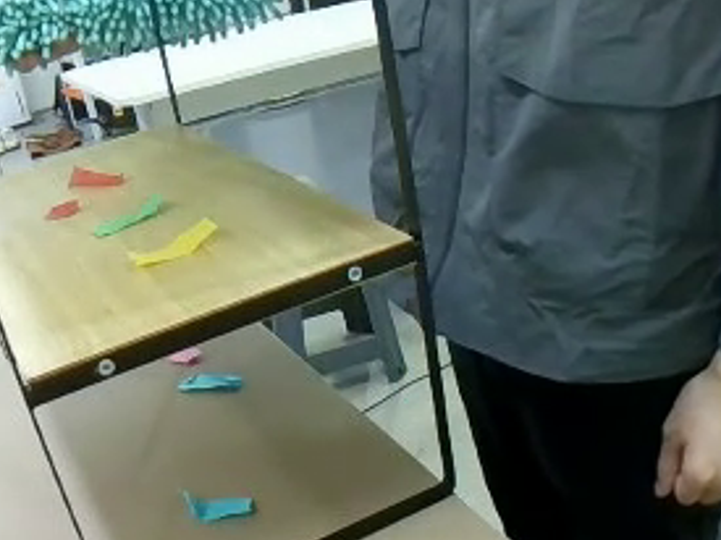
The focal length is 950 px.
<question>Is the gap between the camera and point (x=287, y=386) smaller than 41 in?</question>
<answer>yes</answer>
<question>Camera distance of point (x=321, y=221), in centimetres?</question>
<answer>Approximately 50.9 cm.</answer>
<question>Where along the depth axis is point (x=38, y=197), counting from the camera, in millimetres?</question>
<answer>I'd say 653 mm.</answer>
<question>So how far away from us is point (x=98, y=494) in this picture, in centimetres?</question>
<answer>Close to 58.7 cm.</answer>
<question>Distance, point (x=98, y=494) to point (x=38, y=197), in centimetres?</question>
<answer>They're about 21.8 cm apart.</answer>
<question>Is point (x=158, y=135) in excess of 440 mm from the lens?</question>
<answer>yes</answer>
